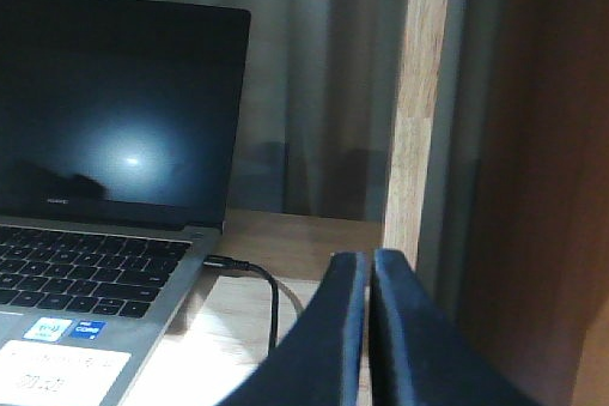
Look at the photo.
[request] What is the fingertip distance to the paper at column 40, row 375 (cm)? No need to be exact. Tell me briefly.
[reply] Around 33 centimetres to the paper at column 40, row 375.
